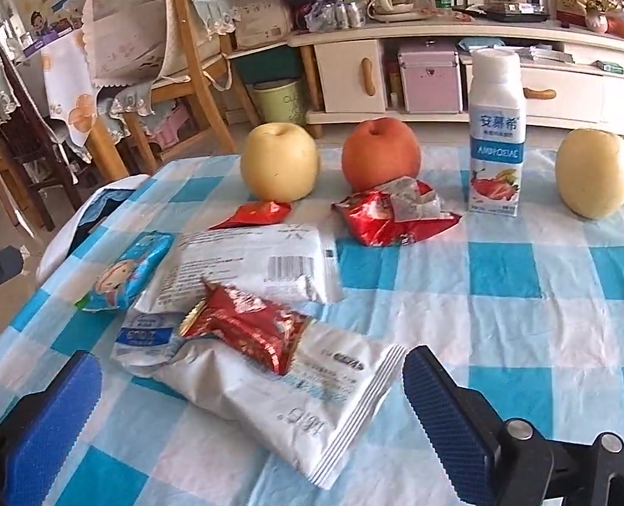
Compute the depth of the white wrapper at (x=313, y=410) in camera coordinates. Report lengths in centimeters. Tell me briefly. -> The camera is 18.9 centimetres from the white wrapper at (x=313, y=410).
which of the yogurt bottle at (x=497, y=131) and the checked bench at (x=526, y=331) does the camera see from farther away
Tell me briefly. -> The yogurt bottle sits farther back.
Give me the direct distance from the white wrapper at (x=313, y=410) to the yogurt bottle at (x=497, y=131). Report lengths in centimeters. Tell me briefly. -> Approximately 23.8 centimetres.
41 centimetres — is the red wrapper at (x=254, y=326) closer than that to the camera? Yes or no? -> Yes.
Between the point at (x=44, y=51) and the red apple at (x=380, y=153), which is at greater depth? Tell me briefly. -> That would be the point at (x=44, y=51).
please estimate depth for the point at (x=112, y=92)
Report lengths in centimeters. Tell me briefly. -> That's 132.4 centimetres.
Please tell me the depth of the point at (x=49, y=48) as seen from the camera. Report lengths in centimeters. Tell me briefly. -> Depth: 96.5 centimetres.
